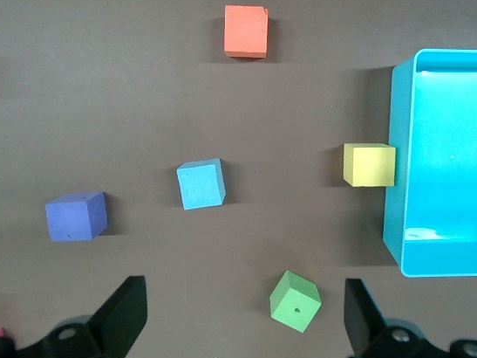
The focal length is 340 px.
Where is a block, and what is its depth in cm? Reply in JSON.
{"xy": [295, 299], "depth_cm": 52.9}
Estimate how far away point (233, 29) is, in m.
0.463
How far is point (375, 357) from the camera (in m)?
0.093
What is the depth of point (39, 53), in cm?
51.5
